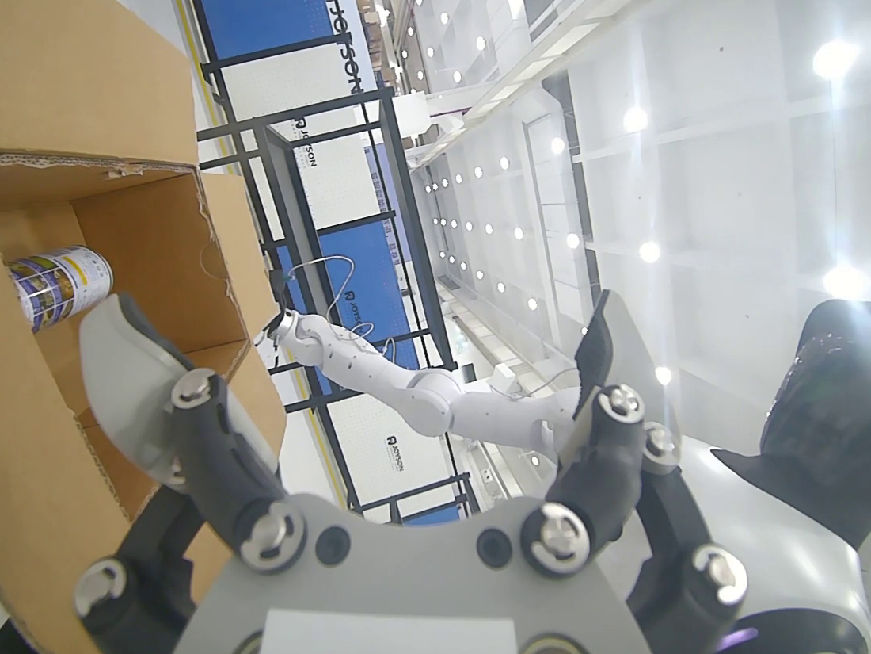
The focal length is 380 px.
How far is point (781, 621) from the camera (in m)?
0.257
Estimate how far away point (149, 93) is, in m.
0.332
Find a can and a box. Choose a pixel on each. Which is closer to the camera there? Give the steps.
Can: pixel (56, 284), depth ≈ 30.7 cm
Box: pixel (77, 105), depth ≈ 23.9 cm
Depths: 23.9 < 30.7
Closer: box
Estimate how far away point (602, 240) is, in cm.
539.8
